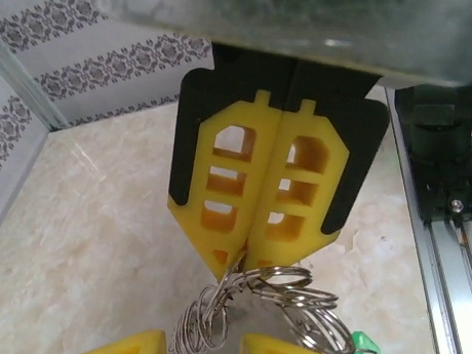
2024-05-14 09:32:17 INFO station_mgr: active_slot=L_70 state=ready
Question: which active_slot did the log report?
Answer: The log reported active_slot L_70.

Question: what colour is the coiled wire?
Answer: Silver

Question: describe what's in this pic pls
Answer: A yellow and black gripper is over some coiled silver wire on a pale marbled surface, with patterned tiles behind and a metal frame edge on the right.

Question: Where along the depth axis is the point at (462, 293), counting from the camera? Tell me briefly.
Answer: About 39 centimeters.

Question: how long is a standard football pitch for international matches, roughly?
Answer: It's about 100 to 110 metres long.

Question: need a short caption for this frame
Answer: Gripper above coiled metal wire

